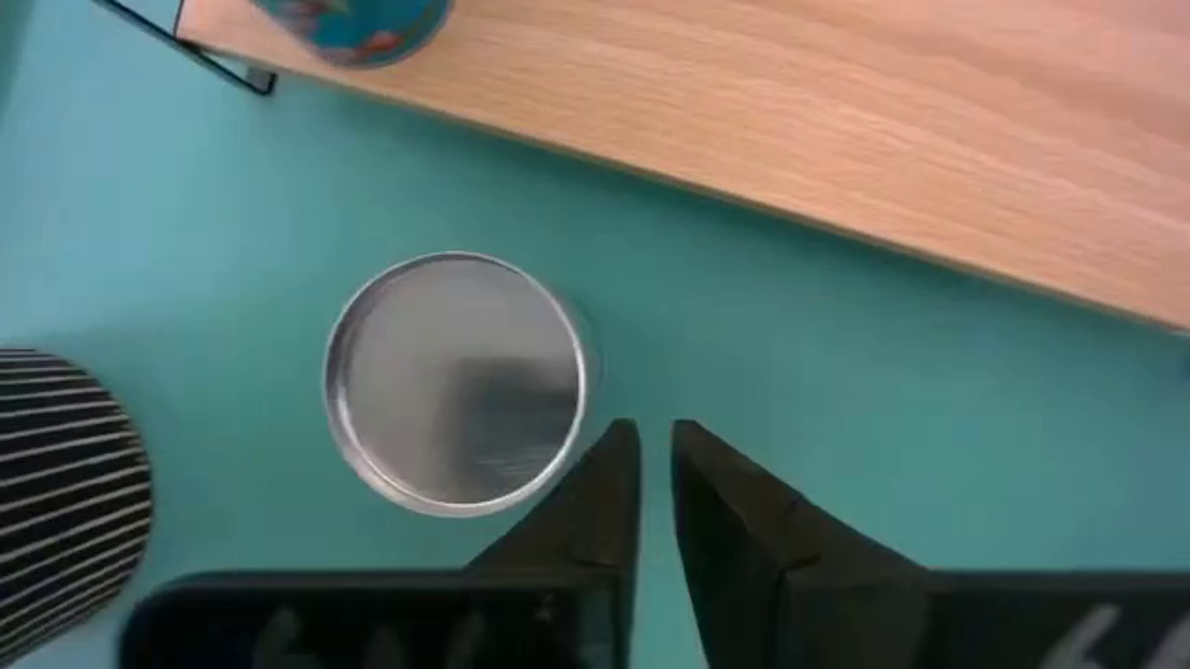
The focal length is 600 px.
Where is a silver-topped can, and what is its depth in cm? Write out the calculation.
Pixel: (456, 380)
Edges: (455, 253), (455, 517)
Span in pixels = 517 − 253 = 264 px
True span ≈ 6.6 cm
Distance = focal length × true span ÷ span in pixels = 600 × 6.6 ÷ 264 = 15.0 cm
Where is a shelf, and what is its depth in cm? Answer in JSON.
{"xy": [837, 112], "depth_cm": 19.4}
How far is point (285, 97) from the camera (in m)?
0.25
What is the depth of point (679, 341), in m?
0.24
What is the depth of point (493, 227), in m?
0.24
